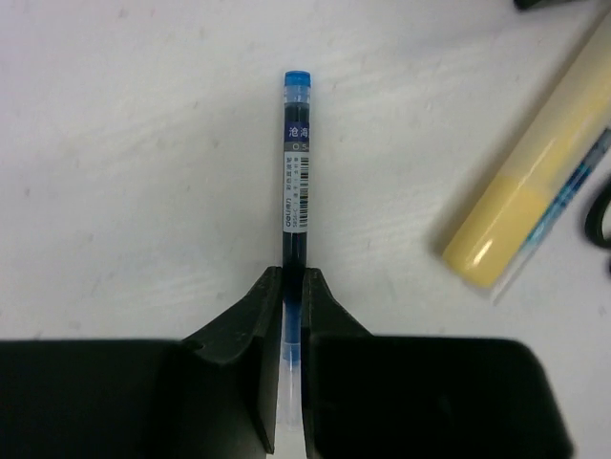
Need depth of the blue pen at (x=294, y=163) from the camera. Measured from the camera, the blue pen at (x=294, y=163) is 13.7 centimeters away.
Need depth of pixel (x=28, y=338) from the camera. Measured from the camera, pixel (x=28, y=338) is 16.3 centimeters away.
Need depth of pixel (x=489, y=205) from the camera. Measured from the camera, pixel (x=489, y=205) is 14.0 centimeters away.
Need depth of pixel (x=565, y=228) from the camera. Measured from the camera, pixel (x=565, y=228) is 15.8 centimeters away.
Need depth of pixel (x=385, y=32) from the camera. Measured from the camera, pixel (x=385, y=32) is 13.2 centimeters away.
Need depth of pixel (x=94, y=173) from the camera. Measured from the camera, pixel (x=94, y=173) is 14.1 centimeters away.
